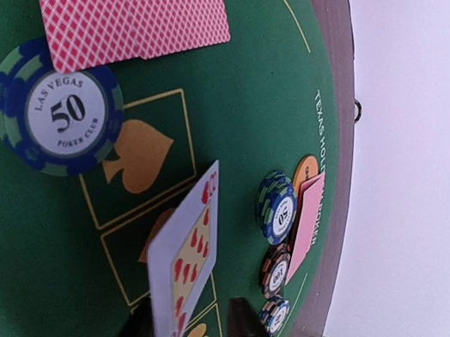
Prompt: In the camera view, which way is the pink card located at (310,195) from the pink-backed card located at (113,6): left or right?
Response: right

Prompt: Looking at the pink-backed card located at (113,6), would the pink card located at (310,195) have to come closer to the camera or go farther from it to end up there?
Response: closer

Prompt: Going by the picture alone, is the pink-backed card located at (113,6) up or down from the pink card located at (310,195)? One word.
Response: up

